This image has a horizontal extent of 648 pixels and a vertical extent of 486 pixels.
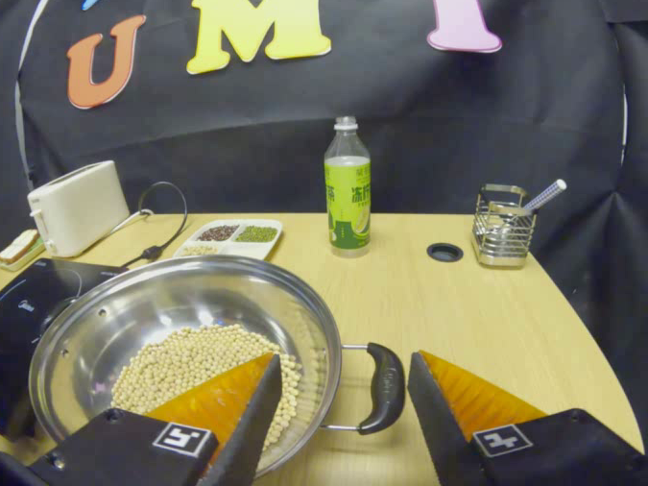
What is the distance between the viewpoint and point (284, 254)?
47.2 cm

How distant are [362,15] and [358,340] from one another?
71.1cm

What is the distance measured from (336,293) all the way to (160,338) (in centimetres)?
21.5

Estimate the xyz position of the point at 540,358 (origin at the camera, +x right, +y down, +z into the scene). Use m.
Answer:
(0.214, 0.133, 0.232)

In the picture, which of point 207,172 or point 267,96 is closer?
point 267,96

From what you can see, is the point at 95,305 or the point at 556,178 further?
the point at 556,178

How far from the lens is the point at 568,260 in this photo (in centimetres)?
67.7

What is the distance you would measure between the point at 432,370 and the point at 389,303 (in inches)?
9.13

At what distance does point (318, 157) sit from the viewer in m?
0.66

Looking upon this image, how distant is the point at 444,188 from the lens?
0.66 m

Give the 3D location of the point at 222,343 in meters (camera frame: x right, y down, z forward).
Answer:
(-0.098, 0.109, 0.270)

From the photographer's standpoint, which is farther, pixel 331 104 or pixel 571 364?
pixel 331 104

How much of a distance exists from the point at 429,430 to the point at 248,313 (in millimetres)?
231

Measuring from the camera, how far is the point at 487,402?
0.281 ft

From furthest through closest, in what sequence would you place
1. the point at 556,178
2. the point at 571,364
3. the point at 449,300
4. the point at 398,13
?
the point at 556,178 → the point at 398,13 → the point at 449,300 → the point at 571,364

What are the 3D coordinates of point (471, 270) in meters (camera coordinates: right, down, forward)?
(0.204, 0.044, 0.390)

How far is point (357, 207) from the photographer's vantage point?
0.41 metres

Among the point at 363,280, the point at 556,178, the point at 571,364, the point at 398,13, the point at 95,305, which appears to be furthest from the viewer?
the point at 556,178

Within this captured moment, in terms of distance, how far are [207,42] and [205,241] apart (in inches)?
22.01

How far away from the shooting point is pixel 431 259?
42.3cm

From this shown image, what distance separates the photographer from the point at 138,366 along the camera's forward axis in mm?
236

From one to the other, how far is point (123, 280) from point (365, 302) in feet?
0.92

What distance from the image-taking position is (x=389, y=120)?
1.968 ft
